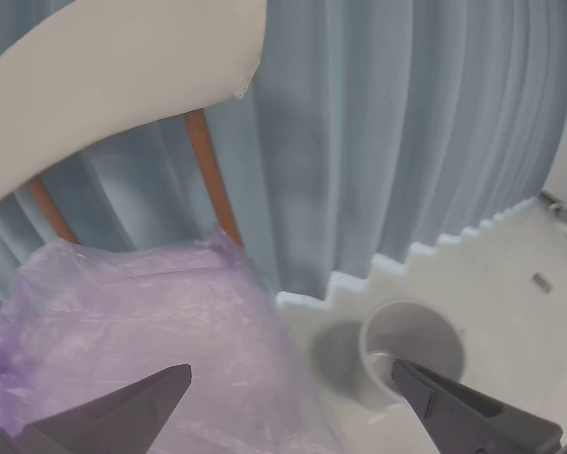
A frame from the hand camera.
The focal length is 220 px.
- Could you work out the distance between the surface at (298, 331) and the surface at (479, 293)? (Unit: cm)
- I get 71.6 cm.
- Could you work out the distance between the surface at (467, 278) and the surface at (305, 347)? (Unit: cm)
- I get 70.5 cm.
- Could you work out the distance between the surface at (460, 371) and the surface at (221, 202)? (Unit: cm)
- I get 51.9 cm.
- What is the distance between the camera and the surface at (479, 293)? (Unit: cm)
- The depth is 62.4 cm.
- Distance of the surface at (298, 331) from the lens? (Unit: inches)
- It's about 24.1 in away.
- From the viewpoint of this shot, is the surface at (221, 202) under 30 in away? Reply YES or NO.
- YES.
